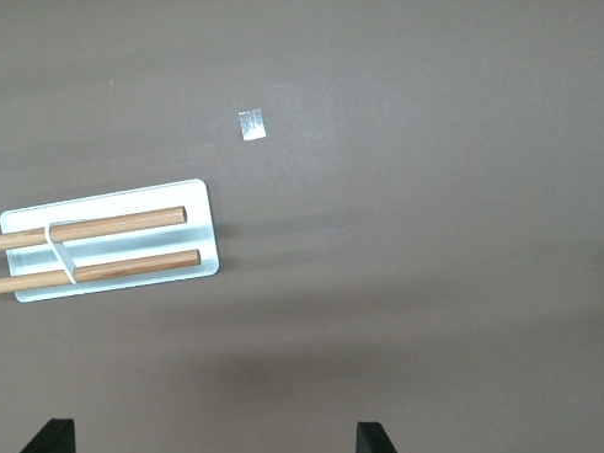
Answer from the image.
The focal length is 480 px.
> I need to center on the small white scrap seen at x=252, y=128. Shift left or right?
Right.
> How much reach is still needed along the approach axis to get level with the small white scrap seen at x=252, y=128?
36.1 centimeters.
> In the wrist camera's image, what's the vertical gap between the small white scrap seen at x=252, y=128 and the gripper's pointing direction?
16.1 centimeters up.
